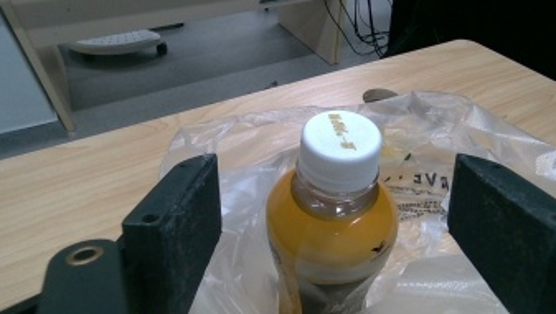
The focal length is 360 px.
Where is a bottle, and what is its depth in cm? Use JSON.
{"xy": [332, 223], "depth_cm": 13.8}
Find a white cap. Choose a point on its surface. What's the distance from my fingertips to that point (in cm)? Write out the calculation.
Where the fingertips would meet: pixel (327, 181), depth: about 11.4 cm
White cap: pixel (342, 136), depth: about 12.9 cm
Ahead = object depth - fingertip depth = 12.9 - 11.4 = 1.5 cm
Right of the fingertips: about 0.7 cm
Down from the fingertips: about -1.5 cm
Distance = sqrt(ahead^2 + right^2 + down^2) = sqrt(1.5^2 + 0.7^2 + (-1.5)^2) = 2.2 cm
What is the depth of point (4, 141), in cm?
124.1
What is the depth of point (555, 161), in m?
0.265
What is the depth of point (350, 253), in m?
0.139
